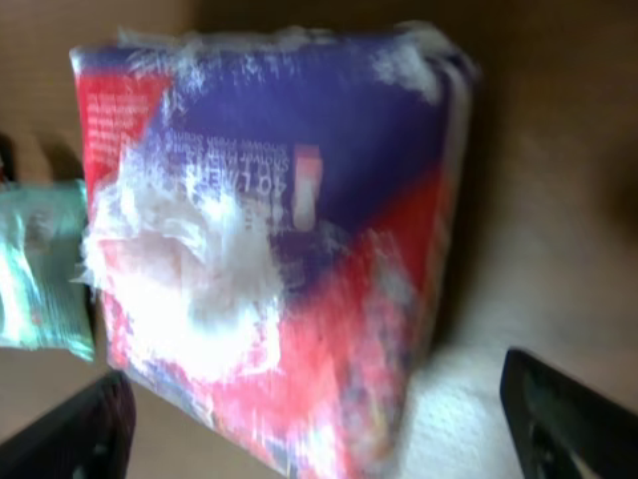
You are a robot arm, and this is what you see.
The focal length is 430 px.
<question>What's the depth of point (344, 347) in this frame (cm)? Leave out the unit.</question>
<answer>12.1</answer>
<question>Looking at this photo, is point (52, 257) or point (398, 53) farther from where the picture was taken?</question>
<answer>point (52, 257)</answer>
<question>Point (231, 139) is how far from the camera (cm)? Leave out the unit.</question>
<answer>12.2</answer>
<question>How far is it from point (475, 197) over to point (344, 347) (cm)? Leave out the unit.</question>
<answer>6.4</answer>
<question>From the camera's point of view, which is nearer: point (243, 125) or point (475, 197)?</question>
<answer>point (243, 125)</answer>
